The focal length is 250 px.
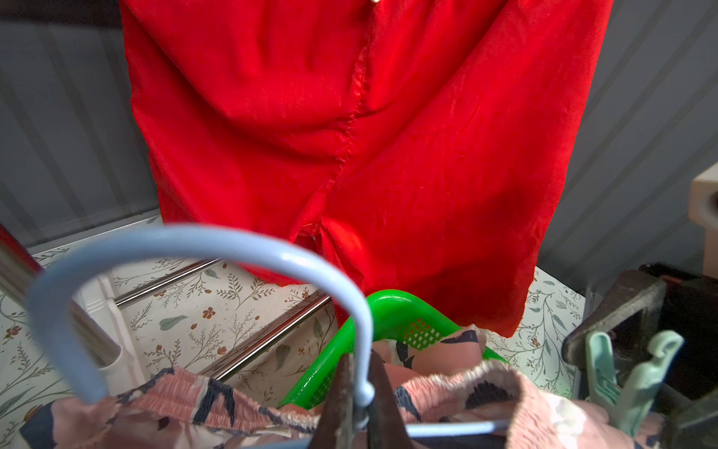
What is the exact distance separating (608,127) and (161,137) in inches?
28.19

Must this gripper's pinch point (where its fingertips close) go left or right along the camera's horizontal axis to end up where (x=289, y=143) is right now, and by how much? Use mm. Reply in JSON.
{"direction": "left", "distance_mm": 77}

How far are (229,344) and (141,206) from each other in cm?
33.8

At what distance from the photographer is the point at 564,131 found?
0.23 metres

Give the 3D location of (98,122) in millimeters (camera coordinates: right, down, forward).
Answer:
(-396, -145, 382)

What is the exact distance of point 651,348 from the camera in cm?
16.6

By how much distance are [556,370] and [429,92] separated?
472 mm

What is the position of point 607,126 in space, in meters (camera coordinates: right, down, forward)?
(0.463, -0.169, 0.466)

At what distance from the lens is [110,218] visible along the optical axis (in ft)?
1.50

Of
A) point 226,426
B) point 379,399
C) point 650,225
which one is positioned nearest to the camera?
point 379,399

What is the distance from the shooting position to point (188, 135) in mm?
298

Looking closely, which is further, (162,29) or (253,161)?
(253,161)

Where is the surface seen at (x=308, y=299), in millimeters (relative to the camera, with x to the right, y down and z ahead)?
(-83, 115, 414)

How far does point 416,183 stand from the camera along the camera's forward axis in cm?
29.0

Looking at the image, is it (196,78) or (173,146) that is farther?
(173,146)

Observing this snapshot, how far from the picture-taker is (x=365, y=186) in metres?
0.30

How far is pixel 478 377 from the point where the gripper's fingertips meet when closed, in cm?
7.8

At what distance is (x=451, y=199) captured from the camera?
11.75 inches

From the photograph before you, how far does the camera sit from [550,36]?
196 mm

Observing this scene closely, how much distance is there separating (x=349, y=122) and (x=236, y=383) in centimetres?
31.8

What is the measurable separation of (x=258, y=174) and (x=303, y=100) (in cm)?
13.7

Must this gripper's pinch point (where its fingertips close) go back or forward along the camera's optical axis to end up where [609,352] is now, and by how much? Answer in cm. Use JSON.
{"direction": "forward", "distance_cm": 6.9}

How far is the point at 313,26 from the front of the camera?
225 millimetres

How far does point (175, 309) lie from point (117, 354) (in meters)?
0.10

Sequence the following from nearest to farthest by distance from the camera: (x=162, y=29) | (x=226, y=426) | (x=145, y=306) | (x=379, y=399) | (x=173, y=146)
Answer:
(x=379, y=399)
(x=226, y=426)
(x=162, y=29)
(x=173, y=146)
(x=145, y=306)

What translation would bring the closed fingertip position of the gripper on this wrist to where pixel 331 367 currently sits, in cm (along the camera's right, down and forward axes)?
(-2.9, 9.3, 17.3)

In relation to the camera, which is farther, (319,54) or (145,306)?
(145,306)
